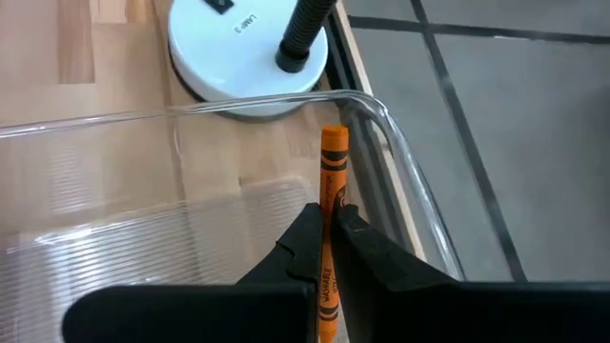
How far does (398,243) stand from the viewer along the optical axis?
23.5 centimetres

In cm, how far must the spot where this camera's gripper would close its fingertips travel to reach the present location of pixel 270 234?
12.4

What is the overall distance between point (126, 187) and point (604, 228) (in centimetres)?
218.2

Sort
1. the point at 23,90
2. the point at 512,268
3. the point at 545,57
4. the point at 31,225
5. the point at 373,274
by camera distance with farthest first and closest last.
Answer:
the point at 545,57 > the point at 512,268 > the point at 23,90 > the point at 31,225 > the point at 373,274

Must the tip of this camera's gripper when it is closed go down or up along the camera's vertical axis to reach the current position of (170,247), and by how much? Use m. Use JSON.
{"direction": "down", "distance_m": 0.033}

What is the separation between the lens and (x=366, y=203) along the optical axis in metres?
0.252

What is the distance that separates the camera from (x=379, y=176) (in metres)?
0.249

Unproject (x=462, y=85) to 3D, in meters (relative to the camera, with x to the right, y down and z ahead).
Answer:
(0.858, -0.450, 1.653)

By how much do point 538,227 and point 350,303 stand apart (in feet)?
5.835

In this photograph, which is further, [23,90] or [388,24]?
[388,24]

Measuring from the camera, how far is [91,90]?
22.0 centimetres

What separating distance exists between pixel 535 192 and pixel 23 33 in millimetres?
1896

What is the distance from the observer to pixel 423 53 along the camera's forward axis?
5.439ft

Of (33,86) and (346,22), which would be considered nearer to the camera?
(33,86)

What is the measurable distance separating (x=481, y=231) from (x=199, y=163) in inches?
57.45

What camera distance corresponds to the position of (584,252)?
4.874 ft

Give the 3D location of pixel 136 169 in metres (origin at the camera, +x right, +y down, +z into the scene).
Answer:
(-0.114, 0.000, 0.213)

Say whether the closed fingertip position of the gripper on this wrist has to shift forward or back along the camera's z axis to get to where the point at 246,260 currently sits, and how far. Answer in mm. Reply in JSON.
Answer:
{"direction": "forward", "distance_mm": 106}

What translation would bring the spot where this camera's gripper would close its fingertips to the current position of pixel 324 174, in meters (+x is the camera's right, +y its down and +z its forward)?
(-0.004, -0.017, -0.009)

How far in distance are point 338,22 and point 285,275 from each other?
11.10 inches

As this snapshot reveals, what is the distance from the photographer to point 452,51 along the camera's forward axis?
5.664 feet

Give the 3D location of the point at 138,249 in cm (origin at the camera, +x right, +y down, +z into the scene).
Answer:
(-10.5, 5.1, 19.8)

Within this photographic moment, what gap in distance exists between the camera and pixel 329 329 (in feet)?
0.393

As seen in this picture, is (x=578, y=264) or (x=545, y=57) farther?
(x=545, y=57)

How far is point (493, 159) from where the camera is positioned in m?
1.529

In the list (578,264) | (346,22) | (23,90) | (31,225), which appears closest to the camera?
(31,225)

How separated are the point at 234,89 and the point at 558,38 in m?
2.704
